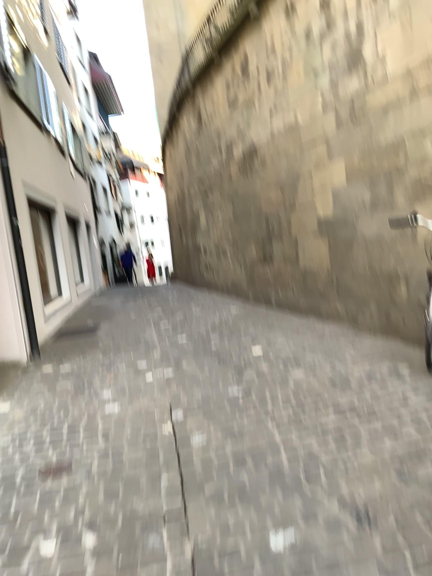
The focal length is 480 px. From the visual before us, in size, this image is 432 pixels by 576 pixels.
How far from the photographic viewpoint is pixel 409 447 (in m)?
2.72

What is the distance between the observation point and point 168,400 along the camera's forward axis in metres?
4.02

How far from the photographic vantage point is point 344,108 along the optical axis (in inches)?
188

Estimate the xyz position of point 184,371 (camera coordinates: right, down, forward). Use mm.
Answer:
(-307, 903, 4816)

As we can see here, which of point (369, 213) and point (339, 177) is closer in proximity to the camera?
point (369, 213)

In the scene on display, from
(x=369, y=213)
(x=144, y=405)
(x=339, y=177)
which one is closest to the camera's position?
(x=144, y=405)

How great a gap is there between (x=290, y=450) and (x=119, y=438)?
1191 millimetres

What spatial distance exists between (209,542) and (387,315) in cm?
300

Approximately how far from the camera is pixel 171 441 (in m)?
3.21

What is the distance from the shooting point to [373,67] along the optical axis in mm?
4332

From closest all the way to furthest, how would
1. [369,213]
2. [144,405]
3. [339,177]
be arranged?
[144,405] → [369,213] → [339,177]

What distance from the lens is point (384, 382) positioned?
3842 millimetres

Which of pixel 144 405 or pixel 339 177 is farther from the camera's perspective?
pixel 339 177

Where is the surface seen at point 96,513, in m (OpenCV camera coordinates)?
(-0.59, 1.15, 2.37)

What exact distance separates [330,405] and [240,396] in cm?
77

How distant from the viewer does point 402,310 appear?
4.25 meters

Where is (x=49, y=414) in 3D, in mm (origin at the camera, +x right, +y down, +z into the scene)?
(-1341, 1072, 3871)

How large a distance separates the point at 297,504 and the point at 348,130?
3661mm

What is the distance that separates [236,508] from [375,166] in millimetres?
3288

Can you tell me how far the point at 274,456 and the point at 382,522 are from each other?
0.84 m

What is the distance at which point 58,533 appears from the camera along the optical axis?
7.23 feet

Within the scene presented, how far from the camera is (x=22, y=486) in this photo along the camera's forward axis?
8.77 ft
